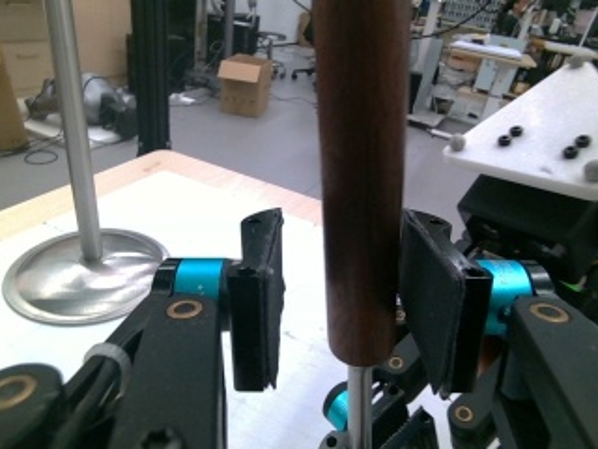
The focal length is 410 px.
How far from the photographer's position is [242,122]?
2806 mm

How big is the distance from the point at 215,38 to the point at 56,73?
3516 mm

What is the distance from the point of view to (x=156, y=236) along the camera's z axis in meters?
0.468

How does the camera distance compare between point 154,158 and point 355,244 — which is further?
point 154,158

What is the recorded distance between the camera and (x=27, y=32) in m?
2.255

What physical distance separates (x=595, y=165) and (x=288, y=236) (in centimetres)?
40.9

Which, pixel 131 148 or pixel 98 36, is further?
pixel 98 36

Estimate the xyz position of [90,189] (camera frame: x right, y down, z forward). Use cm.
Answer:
(-18.0, -3.0, 35.0)

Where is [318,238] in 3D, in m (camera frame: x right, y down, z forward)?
(0.025, 0.018, 0.513)

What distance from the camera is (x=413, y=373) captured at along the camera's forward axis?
0.154 m

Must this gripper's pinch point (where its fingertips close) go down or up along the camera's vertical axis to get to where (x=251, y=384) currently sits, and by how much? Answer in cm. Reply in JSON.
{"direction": "down", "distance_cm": 2.5}

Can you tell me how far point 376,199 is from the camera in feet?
0.261

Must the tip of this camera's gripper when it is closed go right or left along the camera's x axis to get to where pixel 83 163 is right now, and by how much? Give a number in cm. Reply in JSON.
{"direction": "left", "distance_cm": 19.0}

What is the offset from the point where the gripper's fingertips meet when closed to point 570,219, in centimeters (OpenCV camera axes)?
(7.1, -0.8, 0.9)

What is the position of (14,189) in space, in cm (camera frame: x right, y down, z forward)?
(-115.8, -14.1, 163.7)

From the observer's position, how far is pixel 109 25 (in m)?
2.742

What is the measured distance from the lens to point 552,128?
133 mm

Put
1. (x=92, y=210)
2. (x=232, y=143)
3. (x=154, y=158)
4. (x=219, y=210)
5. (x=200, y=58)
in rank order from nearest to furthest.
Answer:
(x=92, y=210) → (x=219, y=210) → (x=154, y=158) → (x=232, y=143) → (x=200, y=58)

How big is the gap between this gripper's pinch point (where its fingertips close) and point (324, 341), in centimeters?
27.1

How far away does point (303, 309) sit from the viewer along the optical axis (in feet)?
1.304

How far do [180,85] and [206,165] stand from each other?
2.772 m

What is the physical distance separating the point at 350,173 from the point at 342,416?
10.2cm

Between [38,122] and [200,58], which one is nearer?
[38,122]

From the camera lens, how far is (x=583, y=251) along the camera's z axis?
128mm

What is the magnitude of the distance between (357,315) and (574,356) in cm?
4.1

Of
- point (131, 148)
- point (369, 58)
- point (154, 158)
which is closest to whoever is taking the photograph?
point (369, 58)

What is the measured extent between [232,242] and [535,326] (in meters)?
0.432
